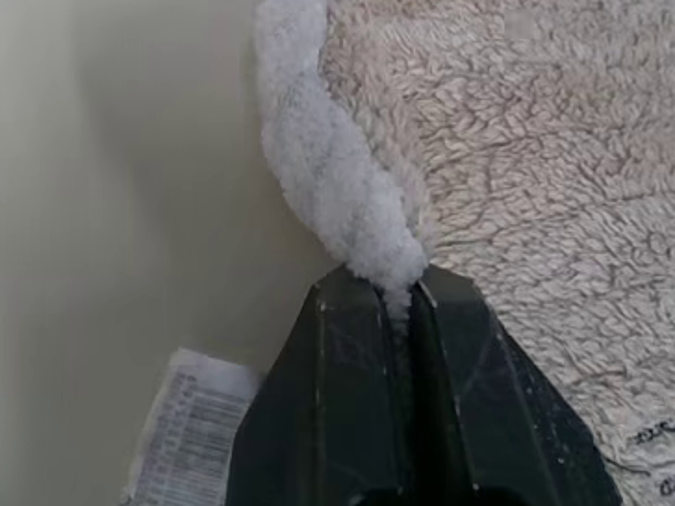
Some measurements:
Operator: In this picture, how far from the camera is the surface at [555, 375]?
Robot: 3.7 inches
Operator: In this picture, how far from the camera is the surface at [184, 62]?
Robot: 4.3 inches
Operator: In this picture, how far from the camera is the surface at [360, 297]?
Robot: 3.2 inches
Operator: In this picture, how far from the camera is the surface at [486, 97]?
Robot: 4.2 inches
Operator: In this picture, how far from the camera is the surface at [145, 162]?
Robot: 4.1 inches
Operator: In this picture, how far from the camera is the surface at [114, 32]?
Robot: 4.4 inches
